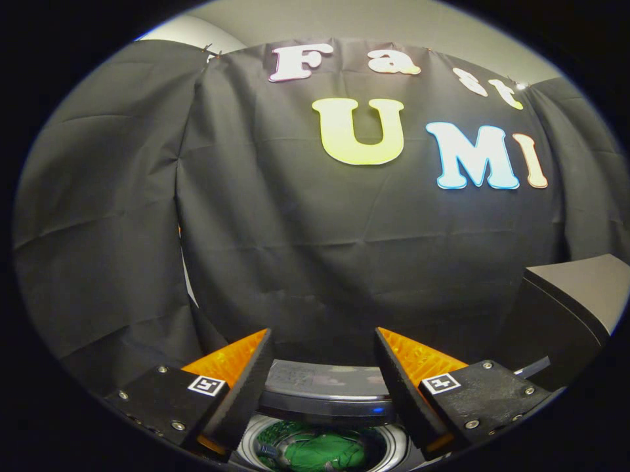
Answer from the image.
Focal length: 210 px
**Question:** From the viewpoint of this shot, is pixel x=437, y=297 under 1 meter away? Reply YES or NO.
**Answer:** YES

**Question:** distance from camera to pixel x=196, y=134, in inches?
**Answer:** 23.1 inches

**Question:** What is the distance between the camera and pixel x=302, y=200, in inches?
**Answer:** 26.0 inches

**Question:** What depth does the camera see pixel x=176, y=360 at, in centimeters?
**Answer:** 44.4 centimeters

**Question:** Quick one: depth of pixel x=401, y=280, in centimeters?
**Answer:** 66.6 centimeters

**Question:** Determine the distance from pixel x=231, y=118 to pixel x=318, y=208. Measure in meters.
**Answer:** 0.491 meters

